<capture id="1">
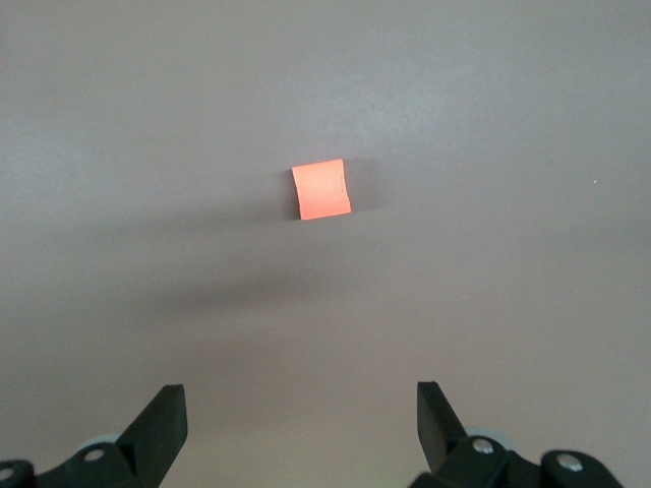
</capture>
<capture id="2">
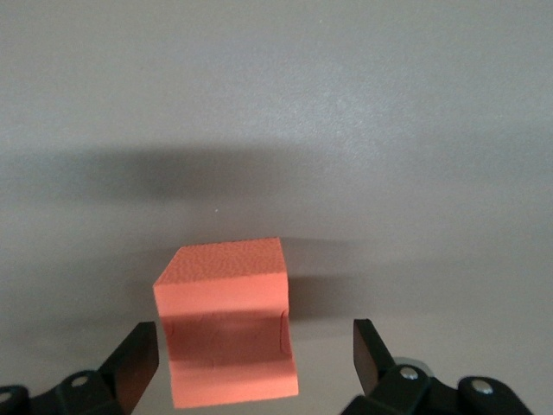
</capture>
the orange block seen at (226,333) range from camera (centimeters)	14.2
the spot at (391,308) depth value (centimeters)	21.1
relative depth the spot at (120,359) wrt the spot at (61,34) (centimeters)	-5.4
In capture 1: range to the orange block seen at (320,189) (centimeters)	47.6
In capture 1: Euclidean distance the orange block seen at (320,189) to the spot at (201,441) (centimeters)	42.4
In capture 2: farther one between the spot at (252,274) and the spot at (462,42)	spot at (462,42)
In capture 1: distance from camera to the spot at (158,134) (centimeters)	49.3
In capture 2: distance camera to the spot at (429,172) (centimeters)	19.6
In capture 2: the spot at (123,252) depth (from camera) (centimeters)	19.6
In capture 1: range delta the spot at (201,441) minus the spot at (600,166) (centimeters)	8.9
